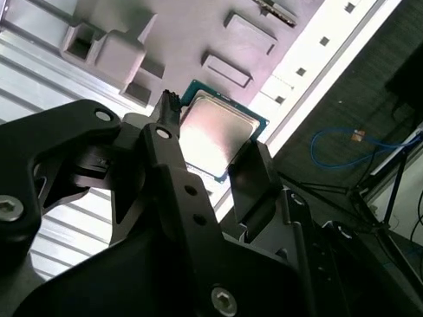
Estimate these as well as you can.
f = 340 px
How far away does the cpu seen at (219,129) sit from the point where this was shot, in cm?
Answer: 14.9 cm
Taking 98 cm as the threshold, is the point at (347,172) beyond it from the camera?
Answer: yes
Estimate depth: the point at (167,230). (in cm)
Answer: 8.0 cm
From where the camera is, is the point at (232,147) the more distant one compared to the point at (294,219)?
Answer: yes
Quick check: how far is the point at (167,230) from the cpu seen at (219,129), in cm?
Answer: 7.7 cm
Let me know the depth of the point at (364,86). (in cm)
Answer: 131.4 cm
camera to the point at (63,216) distance pls
(in cm)
Answer: 49.3 cm
Find the distance between the point at (308,94) and the camera. (in cm)
Answer: 41.9 cm
